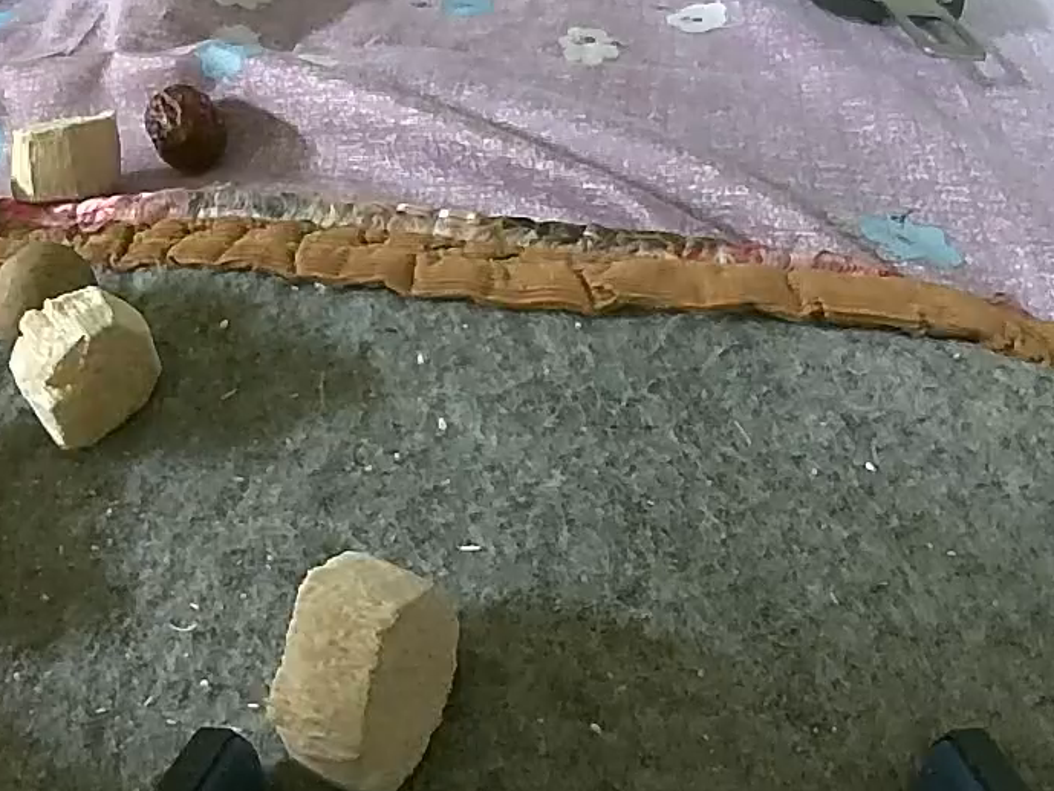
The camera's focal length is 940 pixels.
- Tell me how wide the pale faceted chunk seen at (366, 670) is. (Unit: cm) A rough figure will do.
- 2 centimeters
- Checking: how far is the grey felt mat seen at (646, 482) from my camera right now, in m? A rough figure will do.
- 0.14 meters
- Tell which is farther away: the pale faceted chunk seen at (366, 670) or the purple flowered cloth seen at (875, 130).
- The purple flowered cloth
